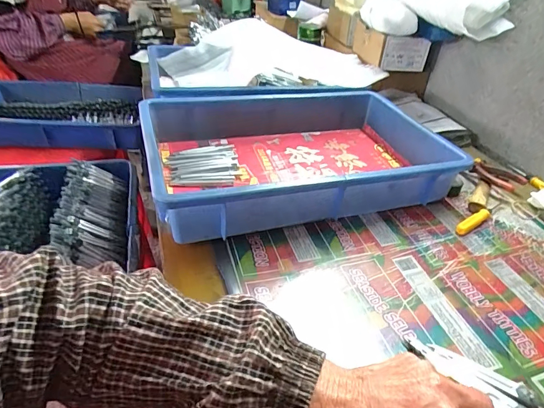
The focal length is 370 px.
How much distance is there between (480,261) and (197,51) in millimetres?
729

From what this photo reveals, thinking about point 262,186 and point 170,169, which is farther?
point 170,169

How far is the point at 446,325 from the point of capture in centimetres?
36.6

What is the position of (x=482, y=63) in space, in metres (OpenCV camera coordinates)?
(0.405, -0.270, 0.673)

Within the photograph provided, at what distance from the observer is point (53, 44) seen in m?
1.21

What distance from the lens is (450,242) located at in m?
0.47

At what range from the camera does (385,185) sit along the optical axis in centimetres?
46.8

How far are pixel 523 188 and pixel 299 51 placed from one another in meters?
0.58

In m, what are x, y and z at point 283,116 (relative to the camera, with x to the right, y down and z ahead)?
(0.022, -0.158, 0.664)

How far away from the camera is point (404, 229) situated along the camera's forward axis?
0.49 metres

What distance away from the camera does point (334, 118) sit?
69.2cm

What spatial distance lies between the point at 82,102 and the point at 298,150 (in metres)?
0.72

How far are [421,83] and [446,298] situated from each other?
587 millimetres

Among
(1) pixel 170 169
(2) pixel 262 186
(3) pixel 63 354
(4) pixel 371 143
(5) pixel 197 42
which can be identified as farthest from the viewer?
(5) pixel 197 42

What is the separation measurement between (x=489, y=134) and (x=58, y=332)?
74.5cm

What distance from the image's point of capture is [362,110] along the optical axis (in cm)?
69.0

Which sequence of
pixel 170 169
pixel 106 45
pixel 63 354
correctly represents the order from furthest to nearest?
pixel 106 45 > pixel 170 169 > pixel 63 354

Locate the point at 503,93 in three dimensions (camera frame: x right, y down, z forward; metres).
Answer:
(0.430, -0.205, 0.649)

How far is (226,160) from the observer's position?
1.926 feet

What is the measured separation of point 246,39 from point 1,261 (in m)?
0.74

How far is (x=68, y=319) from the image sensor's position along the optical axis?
0.25 metres

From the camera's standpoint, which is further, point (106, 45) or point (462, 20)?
point (106, 45)
